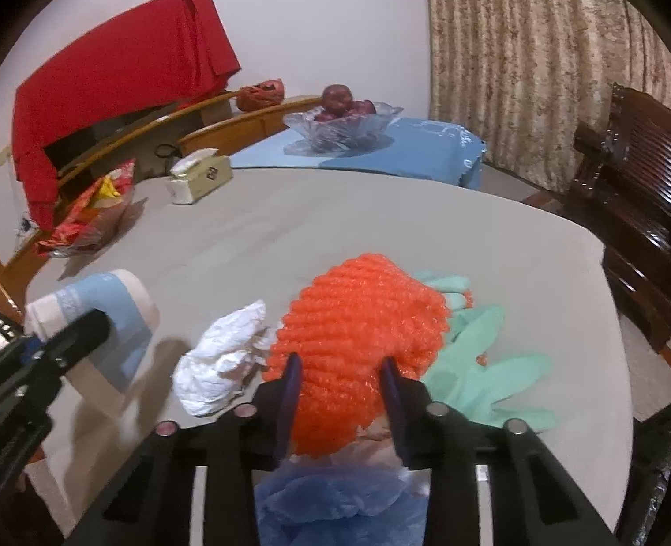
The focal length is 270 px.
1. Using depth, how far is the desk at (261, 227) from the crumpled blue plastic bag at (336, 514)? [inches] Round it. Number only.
13
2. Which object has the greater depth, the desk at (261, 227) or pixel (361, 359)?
desk at (261, 227)
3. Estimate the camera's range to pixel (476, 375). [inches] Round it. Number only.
5
